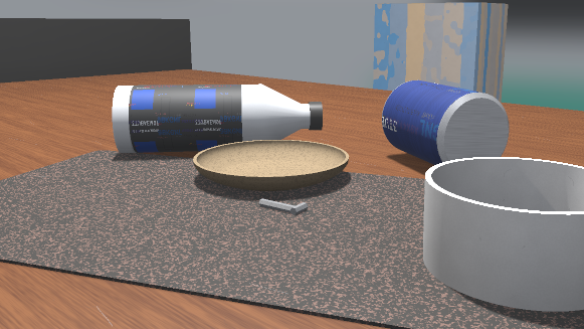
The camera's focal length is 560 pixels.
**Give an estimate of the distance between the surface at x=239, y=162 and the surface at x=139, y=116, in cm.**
10.7 cm

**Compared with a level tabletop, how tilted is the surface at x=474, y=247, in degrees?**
89°

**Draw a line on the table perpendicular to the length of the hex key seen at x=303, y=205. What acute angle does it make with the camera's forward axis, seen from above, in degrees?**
37°

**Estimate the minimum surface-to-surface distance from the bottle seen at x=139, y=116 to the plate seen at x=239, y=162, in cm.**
0.9 cm

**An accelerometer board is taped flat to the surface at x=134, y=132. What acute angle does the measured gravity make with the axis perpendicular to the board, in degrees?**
78°

